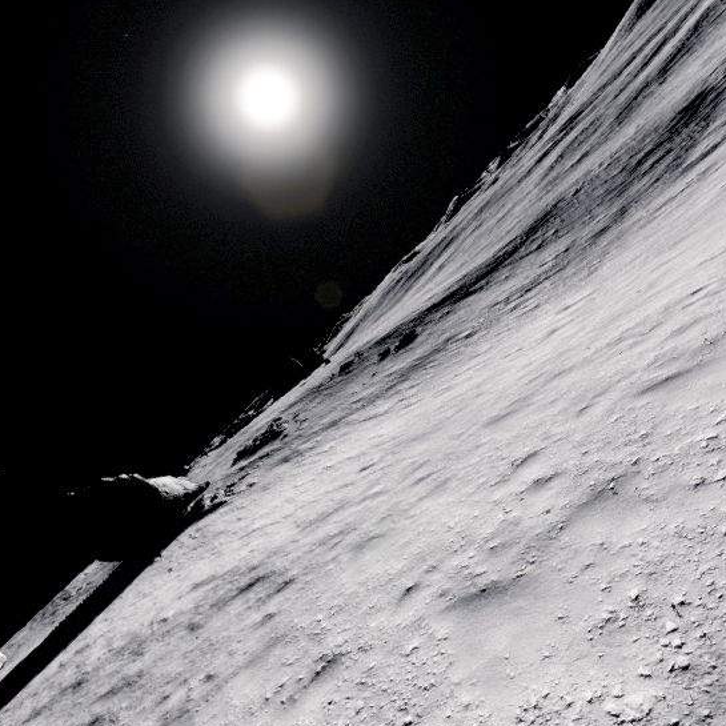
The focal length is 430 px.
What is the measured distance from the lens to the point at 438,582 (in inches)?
220

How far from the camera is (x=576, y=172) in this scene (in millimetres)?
48378

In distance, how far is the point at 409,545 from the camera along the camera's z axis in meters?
7.14

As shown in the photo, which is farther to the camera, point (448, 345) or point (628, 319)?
point (448, 345)

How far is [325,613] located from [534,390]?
6.77 metres

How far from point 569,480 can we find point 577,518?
881 millimetres

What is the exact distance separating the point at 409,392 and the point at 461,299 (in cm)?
1932

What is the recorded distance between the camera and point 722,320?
22.9ft

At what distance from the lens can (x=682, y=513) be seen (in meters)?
4.00

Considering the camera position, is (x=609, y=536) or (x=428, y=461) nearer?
(x=609, y=536)

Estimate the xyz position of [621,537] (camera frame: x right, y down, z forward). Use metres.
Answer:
(2.45, 1.65, 4.22)

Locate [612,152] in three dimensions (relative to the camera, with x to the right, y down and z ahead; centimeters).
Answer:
(2422, -2060, 4188)

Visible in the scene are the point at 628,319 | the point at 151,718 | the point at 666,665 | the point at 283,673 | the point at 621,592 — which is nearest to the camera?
the point at 666,665

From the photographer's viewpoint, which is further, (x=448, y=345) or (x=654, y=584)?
(x=448, y=345)

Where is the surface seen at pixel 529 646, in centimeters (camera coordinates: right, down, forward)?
(141, 242, 380)

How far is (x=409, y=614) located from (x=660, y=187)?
97.4ft

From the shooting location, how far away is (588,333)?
12143 millimetres

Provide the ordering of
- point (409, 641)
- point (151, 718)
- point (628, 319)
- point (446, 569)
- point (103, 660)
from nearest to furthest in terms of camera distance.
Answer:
point (409, 641) < point (446, 569) < point (151, 718) < point (628, 319) < point (103, 660)

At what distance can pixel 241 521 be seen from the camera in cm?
1938

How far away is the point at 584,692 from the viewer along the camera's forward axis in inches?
124

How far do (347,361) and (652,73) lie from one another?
5485 centimetres

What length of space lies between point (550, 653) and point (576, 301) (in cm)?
1727

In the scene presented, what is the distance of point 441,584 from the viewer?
5.52 m
